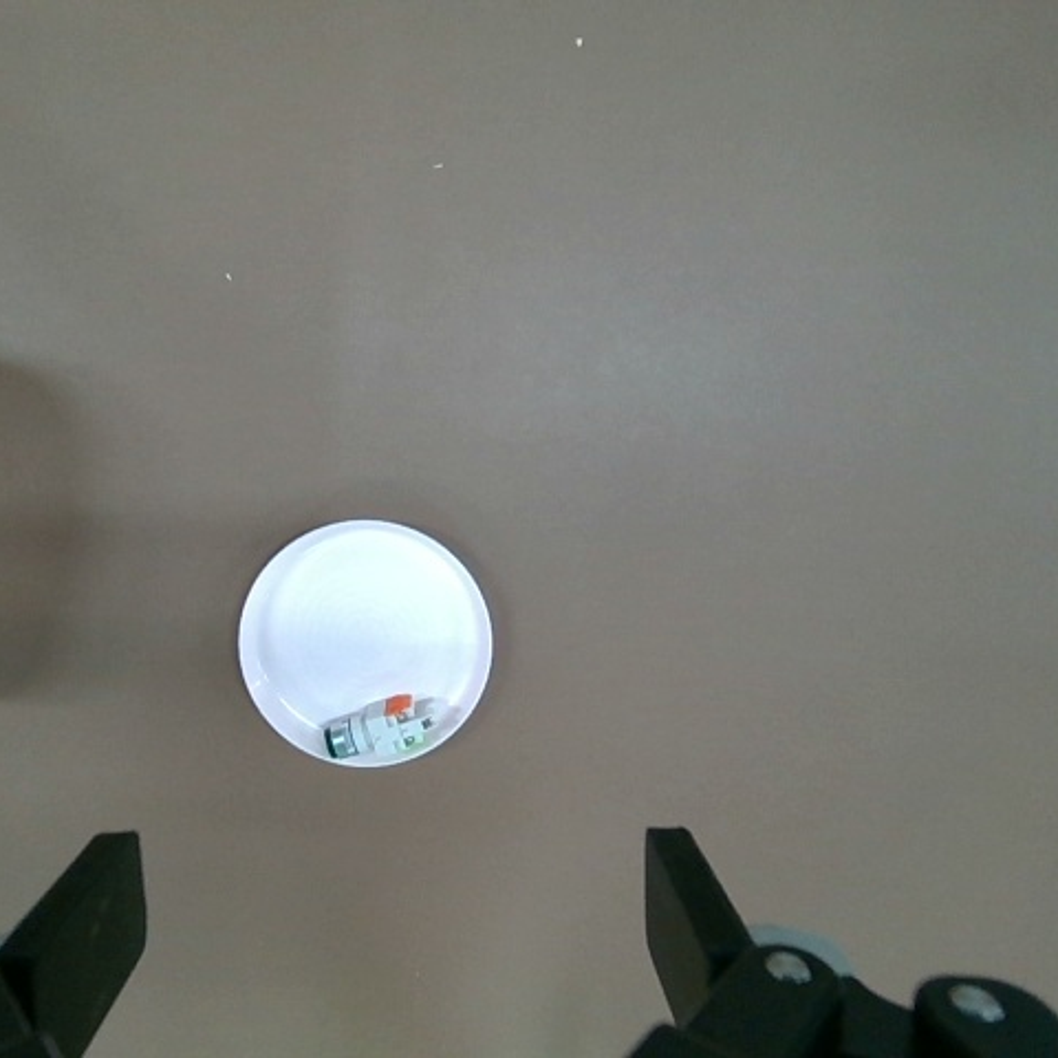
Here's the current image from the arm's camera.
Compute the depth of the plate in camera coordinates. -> 62.7 cm
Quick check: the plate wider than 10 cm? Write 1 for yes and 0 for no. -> 1
